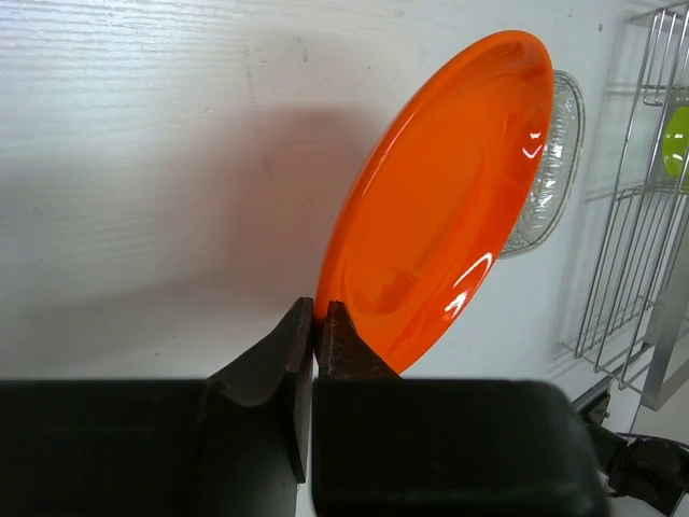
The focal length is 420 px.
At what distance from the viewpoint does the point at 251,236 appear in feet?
0.748

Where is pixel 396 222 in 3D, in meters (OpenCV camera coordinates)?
(0.024, -0.016, 0.169)

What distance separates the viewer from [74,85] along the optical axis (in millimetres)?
163

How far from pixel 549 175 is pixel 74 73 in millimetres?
359

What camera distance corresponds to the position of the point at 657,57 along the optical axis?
1.470 feet

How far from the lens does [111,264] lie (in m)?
0.190

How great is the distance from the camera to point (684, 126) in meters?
0.493

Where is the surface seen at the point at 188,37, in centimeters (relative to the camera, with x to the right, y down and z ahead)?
(-6.4, -9.7, 18.1)

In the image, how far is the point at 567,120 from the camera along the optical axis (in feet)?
1.174

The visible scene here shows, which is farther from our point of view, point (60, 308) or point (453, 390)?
point (60, 308)

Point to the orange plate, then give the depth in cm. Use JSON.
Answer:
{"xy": [441, 206], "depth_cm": 18.6}

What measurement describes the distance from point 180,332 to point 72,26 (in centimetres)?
14.1

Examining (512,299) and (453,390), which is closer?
(453,390)

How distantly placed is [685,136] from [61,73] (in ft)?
2.037

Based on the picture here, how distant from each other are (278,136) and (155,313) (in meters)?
0.109

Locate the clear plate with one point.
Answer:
(554, 162)

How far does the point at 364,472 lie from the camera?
3.0 centimetres

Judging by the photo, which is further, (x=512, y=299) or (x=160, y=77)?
(x=512, y=299)

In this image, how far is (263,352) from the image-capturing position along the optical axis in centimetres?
9.5
